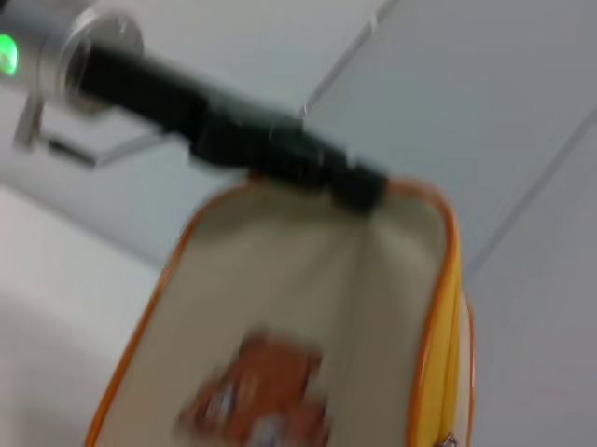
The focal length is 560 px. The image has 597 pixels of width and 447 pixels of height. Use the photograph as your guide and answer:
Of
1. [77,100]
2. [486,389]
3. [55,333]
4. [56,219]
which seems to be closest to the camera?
[77,100]

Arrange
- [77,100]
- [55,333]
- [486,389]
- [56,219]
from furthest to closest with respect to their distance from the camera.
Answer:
[56,219] > [486,389] > [55,333] > [77,100]

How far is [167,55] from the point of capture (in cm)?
74.7

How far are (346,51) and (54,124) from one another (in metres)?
0.442

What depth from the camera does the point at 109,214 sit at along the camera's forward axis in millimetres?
796

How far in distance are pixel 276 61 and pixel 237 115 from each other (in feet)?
2.116

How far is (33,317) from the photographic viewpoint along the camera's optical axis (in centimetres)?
47.7

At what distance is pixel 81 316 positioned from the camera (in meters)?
0.539

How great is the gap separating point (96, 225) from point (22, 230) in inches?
6.78

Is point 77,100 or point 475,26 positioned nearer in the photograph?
point 77,100

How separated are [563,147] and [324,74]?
39.4cm

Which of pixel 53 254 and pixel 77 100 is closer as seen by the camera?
pixel 77 100

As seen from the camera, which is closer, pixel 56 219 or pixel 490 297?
pixel 490 297

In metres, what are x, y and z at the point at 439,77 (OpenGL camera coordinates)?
(0.181, 0.198, -0.764)

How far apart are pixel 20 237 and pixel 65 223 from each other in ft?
0.495

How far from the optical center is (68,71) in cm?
23.2

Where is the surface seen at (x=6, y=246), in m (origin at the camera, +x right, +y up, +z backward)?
(-0.292, -0.021, -0.559)

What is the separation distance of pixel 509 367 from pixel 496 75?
36.1 cm

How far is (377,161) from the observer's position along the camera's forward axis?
29.94 inches

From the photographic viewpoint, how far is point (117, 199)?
2.602ft

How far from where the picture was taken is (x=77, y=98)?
0.240 metres

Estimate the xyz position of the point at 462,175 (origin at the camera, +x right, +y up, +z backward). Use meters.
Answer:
(0.188, 0.059, -0.677)

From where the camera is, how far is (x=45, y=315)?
0.494 metres
